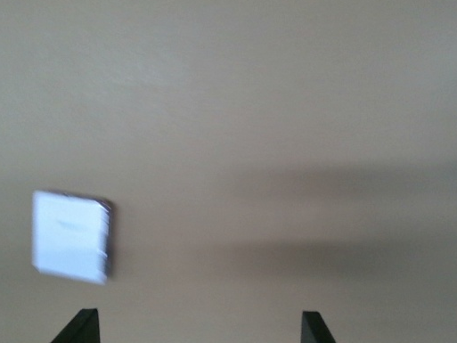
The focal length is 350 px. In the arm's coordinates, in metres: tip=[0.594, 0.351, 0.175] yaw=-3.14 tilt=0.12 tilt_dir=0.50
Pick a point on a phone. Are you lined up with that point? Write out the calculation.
Phone: at (71, 234)
Going straight down, the gripper lands at: (233, 223)
Error right in the picture ~ -0.164 m
Error up in the picture ~ -0.012 m
Picture right, in the arm's axes = (cos(yaw), sin(yaw)) = (cos(-3.14), sin(-3.14)) = (-1.000, -0.002)
Picture up, in the arm's axes = (-sin(yaw), cos(yaw)) = (0.002, -1.000)
Move = error right * picture right + error up * picture up = -0.164 * (-1.000, -0.002) + (-0.012) * (0.002, -1.000) = (0.164, 0.012) m
Goal = tip + move = (0.594, 0.351) + (0.164, 0.012) = (0.758, 0.363) m
Distance to move = sqrt(0.164**2 + 0.012**2) = 0.164 m
Lined up (within 0.02 m)? 0.164 >= 0.02, so no
